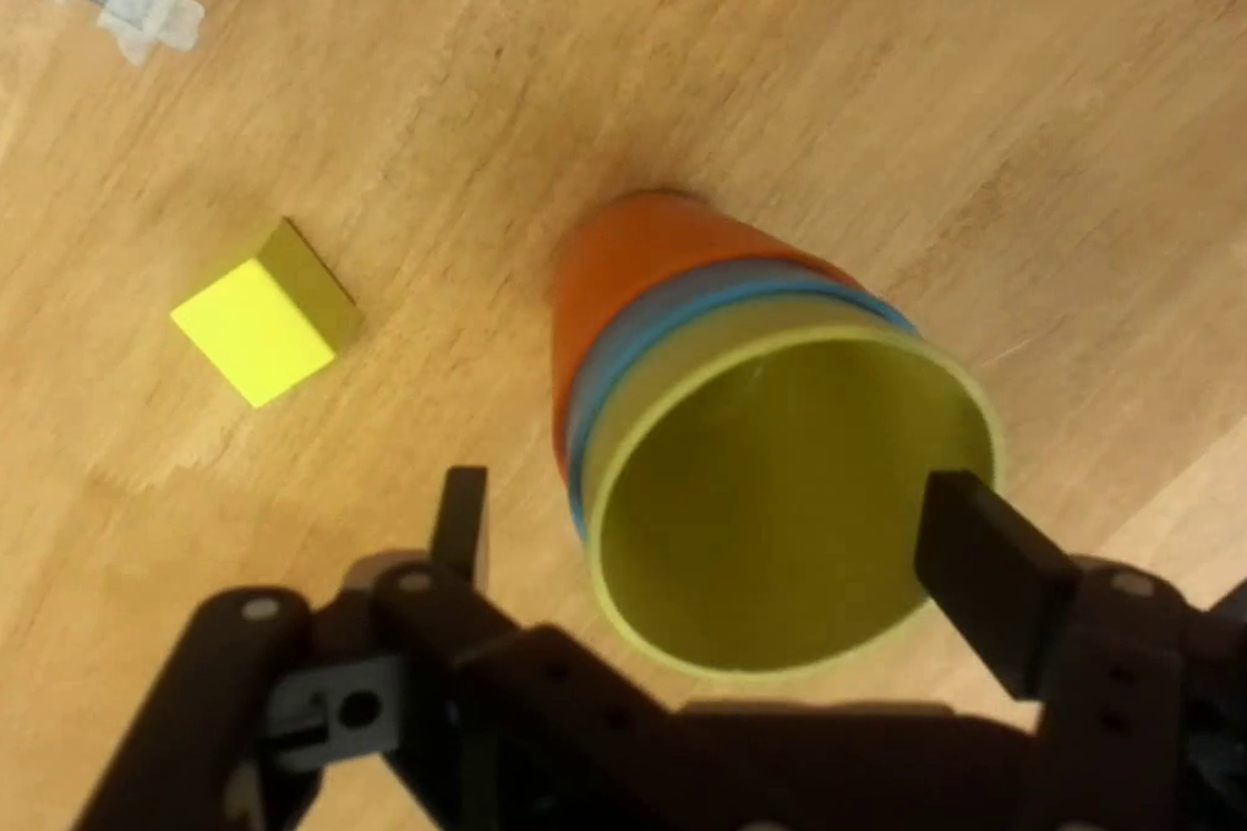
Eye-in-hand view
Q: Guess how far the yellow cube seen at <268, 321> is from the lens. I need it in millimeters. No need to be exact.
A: 232 mm.
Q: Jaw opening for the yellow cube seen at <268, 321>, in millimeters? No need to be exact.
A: 40 mm.
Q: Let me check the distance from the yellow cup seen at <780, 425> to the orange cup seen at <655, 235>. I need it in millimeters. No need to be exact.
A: 62 mm.
